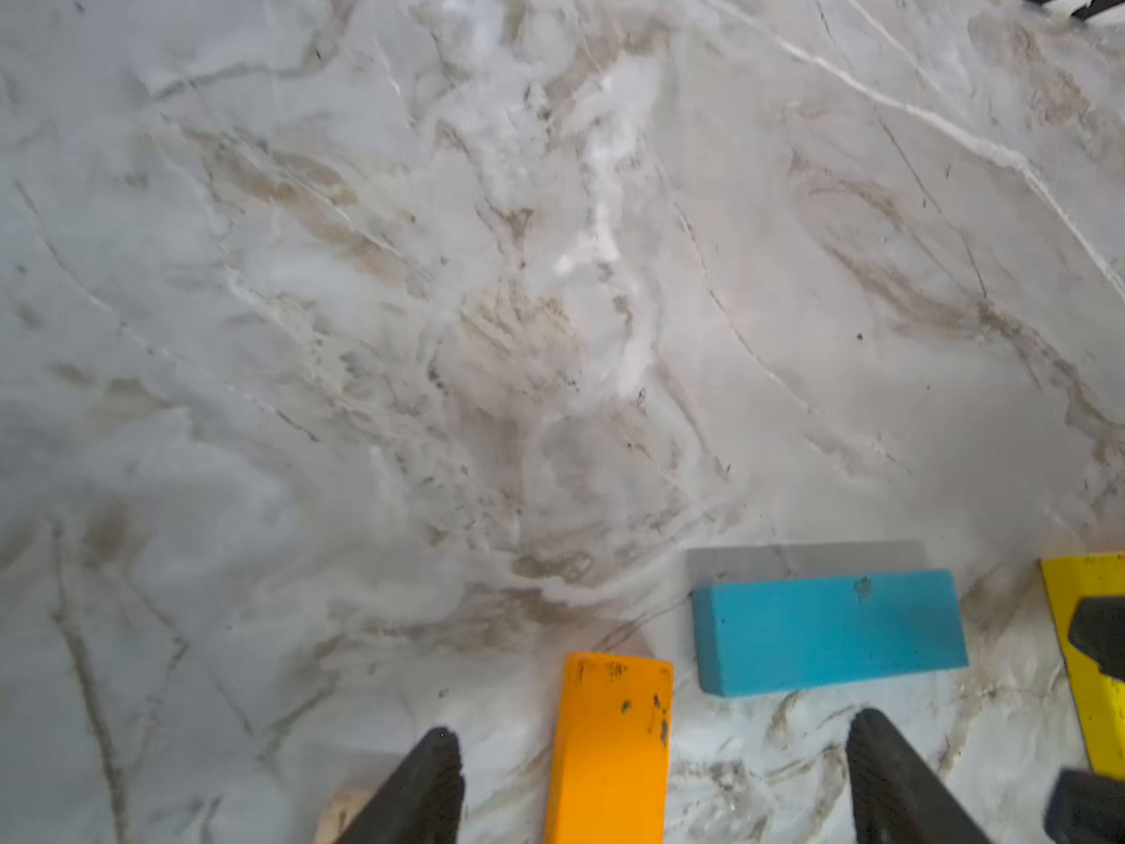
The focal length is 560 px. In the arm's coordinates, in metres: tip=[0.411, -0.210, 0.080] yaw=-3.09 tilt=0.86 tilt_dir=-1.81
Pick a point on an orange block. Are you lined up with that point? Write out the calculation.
Orange block: pixel (613, 724)
Spot straight below the gripper: (570, 718)
Gap right in the picture ≈ 0.011 m
Gap up in the picture ≈ -0.002 m
Picture right, in the arm's axes = (cos(yaw), sin(yaw)) = (cos(-3.09), sin(-3.09)) = (-0.999, -0.052)
Picture up, in the arm's axes = (-sin(yaw), cos(yaw)) = (0.052, -0.999)
Move = gap right · picture right + gap up · picture up = 0.011 · (-0.999, -0.052) + (-0.002) · (0.052, -0.999) = (-0.011, 0.001) m
Target = tip + move = (0.411, -0.210) + (-0.011, 0.001) = (0.400, -0.209) m
Length of the move = √((-0.011)² + 0.001²) = 0.011 m
Lined up (within 0.02 m)? 0.011 < 0.02, so yes
